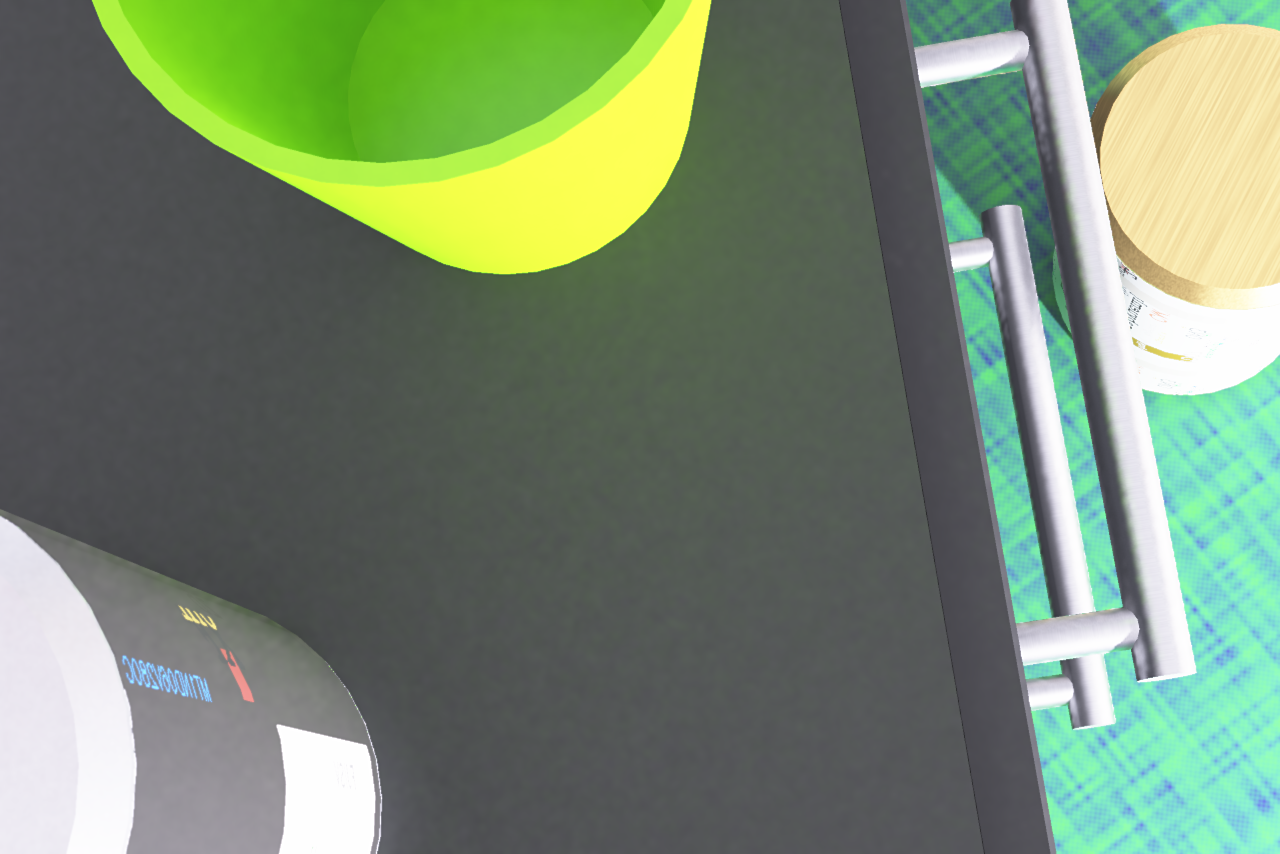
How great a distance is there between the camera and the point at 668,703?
337 mm

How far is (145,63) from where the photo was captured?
0.273m

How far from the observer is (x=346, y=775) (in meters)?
0.315

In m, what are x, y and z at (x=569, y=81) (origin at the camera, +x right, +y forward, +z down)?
(-0.011, 0.354, -0.055)

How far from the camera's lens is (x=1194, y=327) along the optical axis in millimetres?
568

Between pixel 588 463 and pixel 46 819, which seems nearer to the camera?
pixel 46 819

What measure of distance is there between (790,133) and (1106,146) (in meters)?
0.222

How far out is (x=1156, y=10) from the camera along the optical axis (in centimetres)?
67.3

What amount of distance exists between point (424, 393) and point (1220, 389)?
355 millimetres

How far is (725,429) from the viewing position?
1.131ft

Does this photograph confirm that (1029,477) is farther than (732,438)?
Yes

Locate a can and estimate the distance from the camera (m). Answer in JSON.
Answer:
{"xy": [1195, 205], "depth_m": 0.548}

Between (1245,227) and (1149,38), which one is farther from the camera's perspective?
(1149,38)

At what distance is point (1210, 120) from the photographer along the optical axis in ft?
1.810

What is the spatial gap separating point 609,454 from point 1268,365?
14.05 inches

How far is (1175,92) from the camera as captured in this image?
0.554 m

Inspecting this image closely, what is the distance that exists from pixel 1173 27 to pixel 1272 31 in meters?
0.116

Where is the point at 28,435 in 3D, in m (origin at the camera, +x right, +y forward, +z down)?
(-0.098, 0.357, 0.001)
